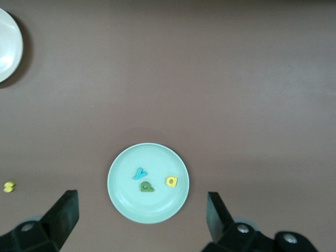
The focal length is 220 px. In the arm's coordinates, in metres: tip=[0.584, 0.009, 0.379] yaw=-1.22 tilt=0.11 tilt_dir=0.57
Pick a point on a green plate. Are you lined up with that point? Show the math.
Green plate: at (145, 209)
Spot straight below the gripper: (157, 140)
Error right in the picture: about -0.030 m
Error up in the picture: about -0.172 m
Picture right, in the arm's axes = (cos(yaw), sin(yaw)) = (cos(-1.22), sin(-1.22)) = (0.344, -0.939)
Picture up, in the arm's axes = (-sin(yaw), cos(yaw)) = (0.939, 0.344)
Move = error right * picture right + error up * picture up = -0.030 * (0.344, -0.939) + (-0.172) * (0.939, 0.344) = (-0.172, -0.031) m
New position = tip + move = (0.584, 0.009) + (-0.172, -0.031) = (0.412, -0.022) m
Distance to move = sqrt((-0.172)^2 + (-0.031)^2) = 0.175 m
Lined up (within 0.02 m)? 0.175 >= 0.02, so no
